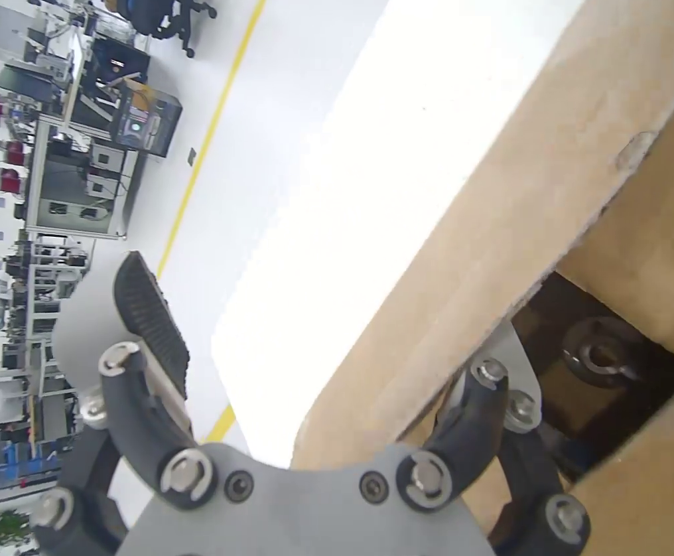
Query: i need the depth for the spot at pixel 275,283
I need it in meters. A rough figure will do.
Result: Around 0.55 m.
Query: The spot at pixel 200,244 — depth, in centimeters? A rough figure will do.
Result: Roughly 204 cm from the viewpoint.
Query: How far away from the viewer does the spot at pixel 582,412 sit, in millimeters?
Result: Estimated at 269 mm.
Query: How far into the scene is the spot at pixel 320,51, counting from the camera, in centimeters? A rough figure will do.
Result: 137 cm or so.
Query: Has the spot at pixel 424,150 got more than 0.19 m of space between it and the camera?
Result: yes
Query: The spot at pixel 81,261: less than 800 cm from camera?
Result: yes
